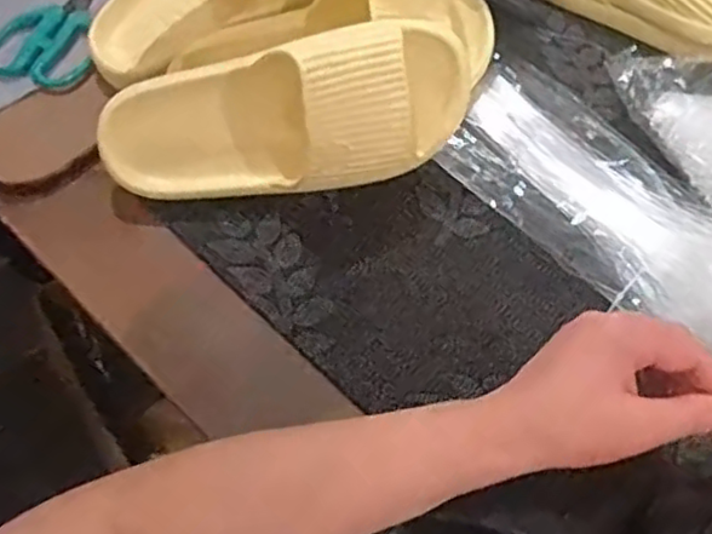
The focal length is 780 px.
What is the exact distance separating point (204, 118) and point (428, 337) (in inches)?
8.22

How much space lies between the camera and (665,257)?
520mm

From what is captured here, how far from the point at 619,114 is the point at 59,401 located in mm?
830

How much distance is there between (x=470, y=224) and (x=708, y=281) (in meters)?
0.163

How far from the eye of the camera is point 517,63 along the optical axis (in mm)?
641

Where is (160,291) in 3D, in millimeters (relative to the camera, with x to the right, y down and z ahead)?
(-131, 16, 528)

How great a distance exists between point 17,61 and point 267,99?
0.222m

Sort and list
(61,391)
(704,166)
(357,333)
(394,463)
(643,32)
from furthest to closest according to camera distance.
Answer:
(61,391)
(643,32)
(704,166)
(357,333)
(394,463)

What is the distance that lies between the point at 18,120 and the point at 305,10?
230mm

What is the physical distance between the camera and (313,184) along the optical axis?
1.709 ft

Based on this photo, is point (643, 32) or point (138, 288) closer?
point (138, 288)

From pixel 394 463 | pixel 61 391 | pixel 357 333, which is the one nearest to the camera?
pixel 394 463

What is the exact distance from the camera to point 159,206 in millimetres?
546

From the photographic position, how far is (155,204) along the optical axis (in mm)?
545

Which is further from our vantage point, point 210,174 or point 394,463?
point 210,174

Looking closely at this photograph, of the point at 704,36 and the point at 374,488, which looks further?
the point at 704,36

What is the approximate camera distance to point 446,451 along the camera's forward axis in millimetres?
378

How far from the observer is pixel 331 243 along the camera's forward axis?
54.0 cm

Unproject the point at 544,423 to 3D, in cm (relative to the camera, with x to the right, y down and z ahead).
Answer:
(9.1, 7.6, 37.7)

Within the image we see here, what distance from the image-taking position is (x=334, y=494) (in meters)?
0.384

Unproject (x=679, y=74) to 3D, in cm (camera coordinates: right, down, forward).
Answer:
(25.6, -15.2, 60.5)

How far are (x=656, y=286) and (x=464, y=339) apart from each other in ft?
0.438

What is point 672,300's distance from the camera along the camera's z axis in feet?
1.645
